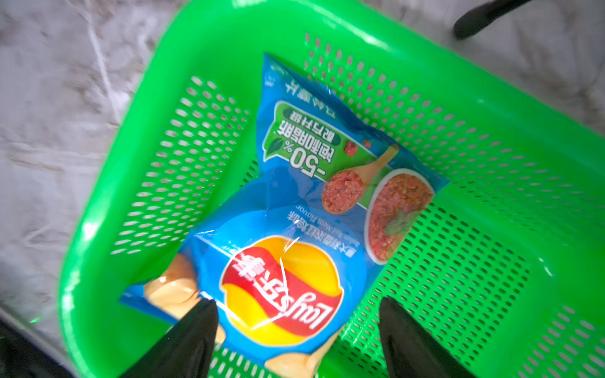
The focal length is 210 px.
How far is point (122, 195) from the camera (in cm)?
13.2
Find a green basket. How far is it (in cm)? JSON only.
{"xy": [494, 271], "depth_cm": 19.4}
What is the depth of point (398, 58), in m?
0.111
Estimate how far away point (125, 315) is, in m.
0.155
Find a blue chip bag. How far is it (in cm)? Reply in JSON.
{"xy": [288, 255], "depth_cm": 12.8}
